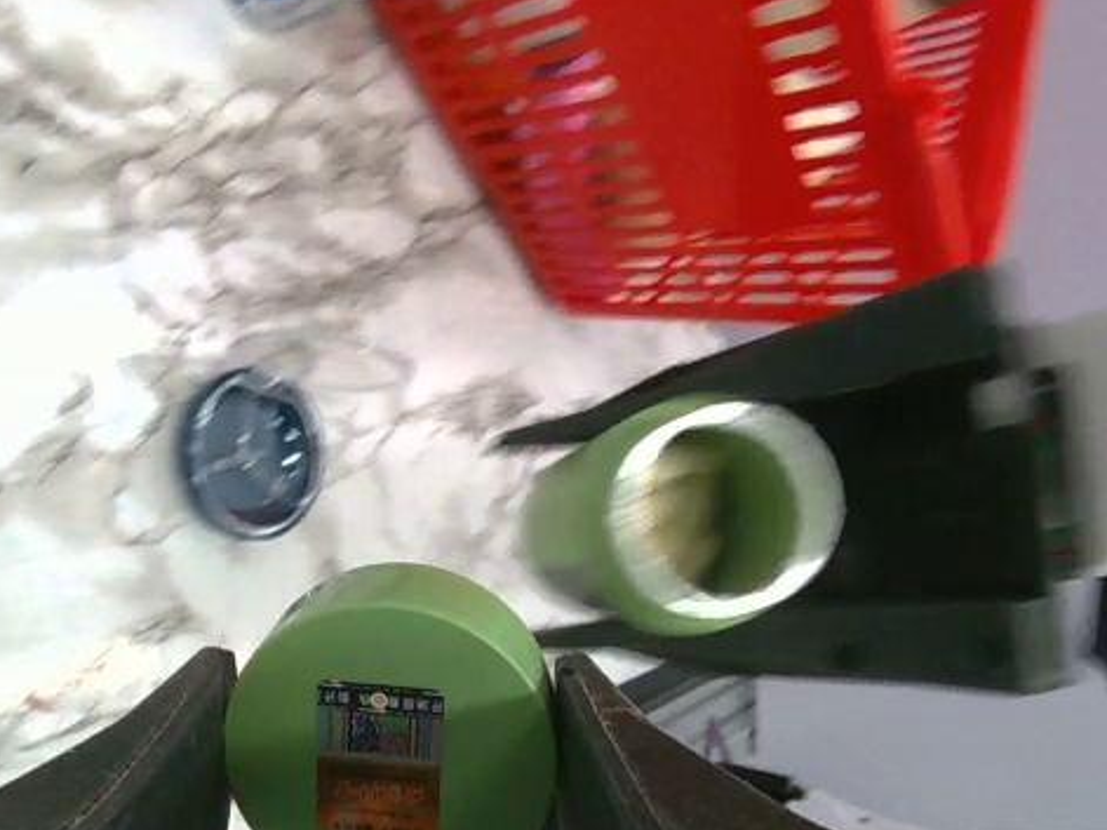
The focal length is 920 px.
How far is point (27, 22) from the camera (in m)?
0.323
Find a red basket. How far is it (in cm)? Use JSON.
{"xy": [727, 146], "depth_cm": 41.7}
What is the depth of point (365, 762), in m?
0.132
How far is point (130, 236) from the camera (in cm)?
36.0
